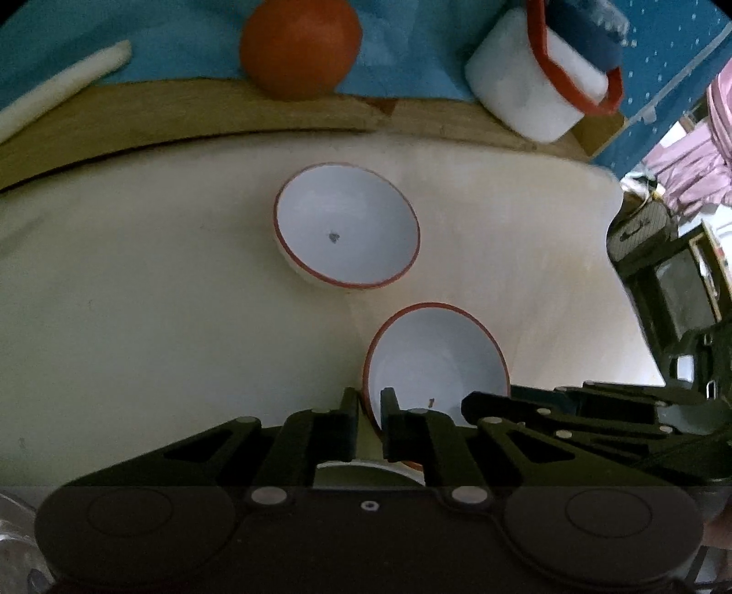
What depth would a depth sensor at the camera report for the cream table located at column 137, row 320? Give it in inches.
Answer:
6.1 inches.
How far from the camera would you say the surface at column 620, row 375 is? Give it in inches.
Answer:
10.8 inches.
What distance separates the surface at column 608, row 370 from the camera? Give it in inches.
Answer:
10.6 inches.
